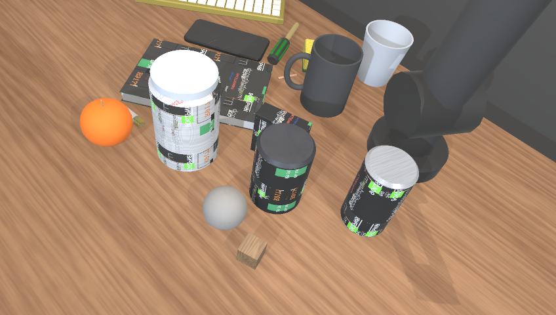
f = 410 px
Looking at the jar at x=185, y=109 and point x=281, y=114, the camera sits closer to the jar at x=185, y=109.
Relative to the camera, the can at x=280, y=167 sits at a depth of 19.0 inches.
The estimated distance from the mug at x=327, y=76 to the can at x=280, y=167 is 8.5 inches.
The actual distance between the phone at x=227, y=40 and the jar at x=185, y=109 is close to 13.3 inches.
Of the mug at x=327, y=76 and the phone at x=227, y=40, the lower depth value goes to the mug.
The distance between the lens and point x=96, y=80 is 26.7 inches.
